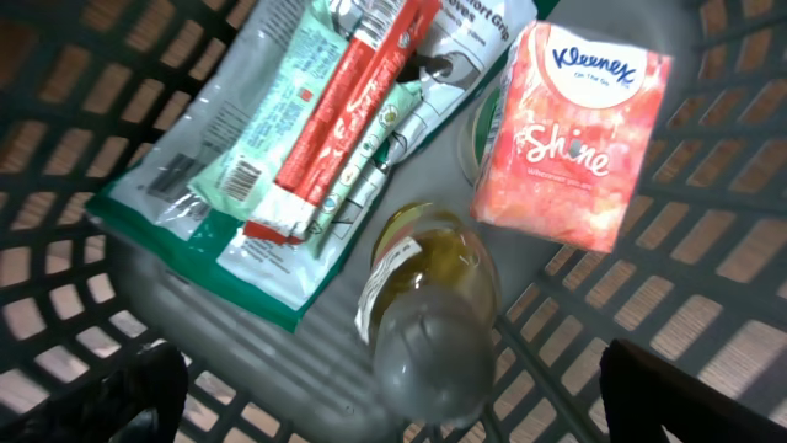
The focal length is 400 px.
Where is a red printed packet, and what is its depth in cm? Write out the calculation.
Position in the image: (583, 86)
Edges: (543, 235), (595, 42)
Span in the image = √((595 − 543)² + (235 − 42)²) = 200 px
Actual span ≈ 6.9 cm
Distance from the camera = focal length × actual span / span in the image = 400 × 6.9 / 200 = 13.8 cm
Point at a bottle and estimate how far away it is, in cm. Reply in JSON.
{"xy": [431, 297], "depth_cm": 10.8}
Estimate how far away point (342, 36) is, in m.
0.20
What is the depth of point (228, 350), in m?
0.27
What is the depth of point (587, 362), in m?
0.17
